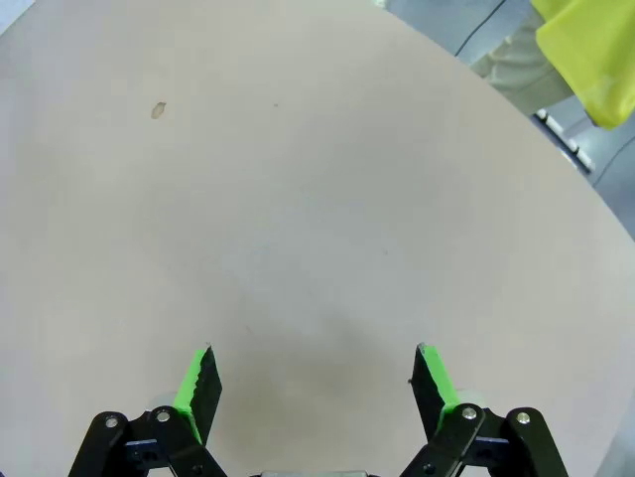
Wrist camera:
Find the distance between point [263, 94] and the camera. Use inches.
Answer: Approx. 11 inches.
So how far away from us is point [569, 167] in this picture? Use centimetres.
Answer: Approx. 32 centimetres.
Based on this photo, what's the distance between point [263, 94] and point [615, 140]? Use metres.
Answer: Approx. 2.16 metres.
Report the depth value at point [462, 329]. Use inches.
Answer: Approx. 10 inches.
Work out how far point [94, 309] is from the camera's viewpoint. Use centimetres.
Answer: Approx. 23 centimetres.
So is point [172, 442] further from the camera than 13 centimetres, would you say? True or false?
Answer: False.
